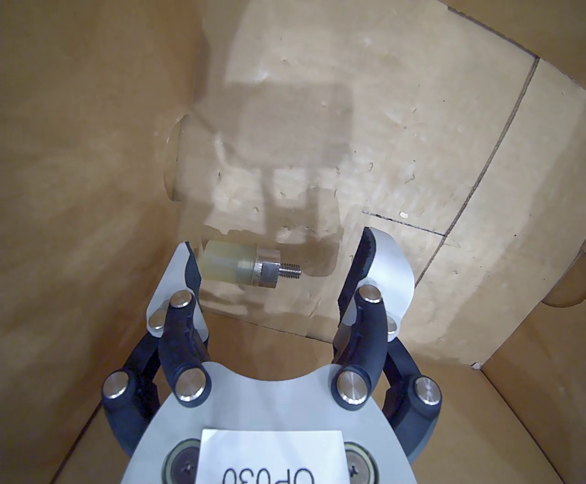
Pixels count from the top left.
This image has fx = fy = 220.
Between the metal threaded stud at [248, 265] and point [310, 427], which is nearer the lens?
point [310, 427]
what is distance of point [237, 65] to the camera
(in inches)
4.4in
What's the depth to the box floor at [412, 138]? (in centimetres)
12.0cm
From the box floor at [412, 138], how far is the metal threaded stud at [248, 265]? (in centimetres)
12.2cm
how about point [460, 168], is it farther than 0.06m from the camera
yes
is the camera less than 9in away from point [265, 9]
yes
